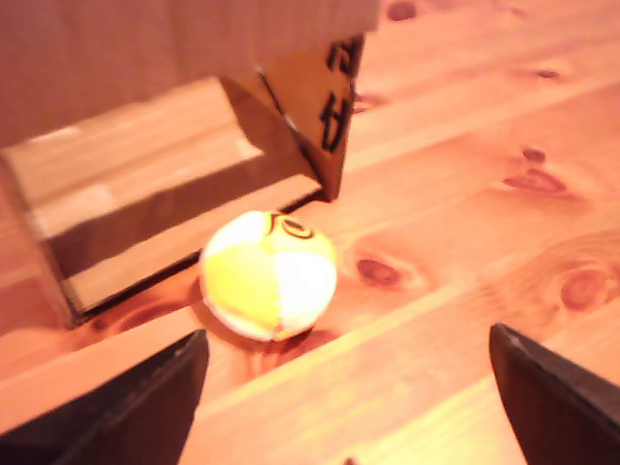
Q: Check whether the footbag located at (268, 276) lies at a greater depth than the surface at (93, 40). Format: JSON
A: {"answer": true}
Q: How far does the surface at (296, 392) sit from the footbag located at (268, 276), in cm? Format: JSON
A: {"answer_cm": 5}
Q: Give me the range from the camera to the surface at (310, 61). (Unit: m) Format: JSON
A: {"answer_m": 0.25}
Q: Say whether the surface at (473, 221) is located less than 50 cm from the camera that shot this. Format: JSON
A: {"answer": true}
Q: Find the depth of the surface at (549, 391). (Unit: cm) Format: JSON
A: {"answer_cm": 10}
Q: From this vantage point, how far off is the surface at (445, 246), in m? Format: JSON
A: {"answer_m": 0.27}
